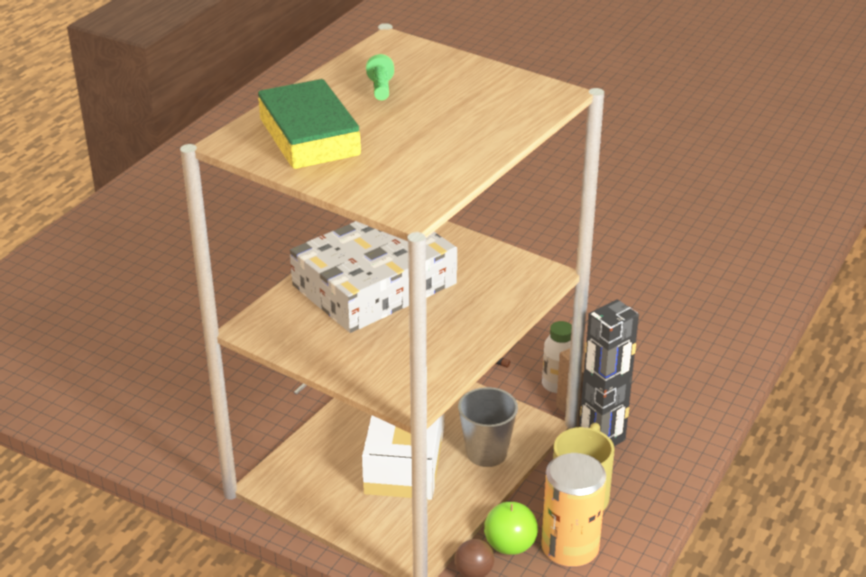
A gripper closing on the can at <573, 509> needs an opening of about 0.06 m.
The width across the cup at <487, 425> works out to 0.06 m.
Lengthwise, the cup at <487, 425> comes in at around 0.10 m.
Seen from the camera, the cup at <487, 425> lies at a depth of 1.66 m.
The object referred to as the can at <573, 509> is roughly 0.13 m long.
In the real scene, the can at <573, 509> and the cup at <487, 425> are separated by 0.17 m, point to point.
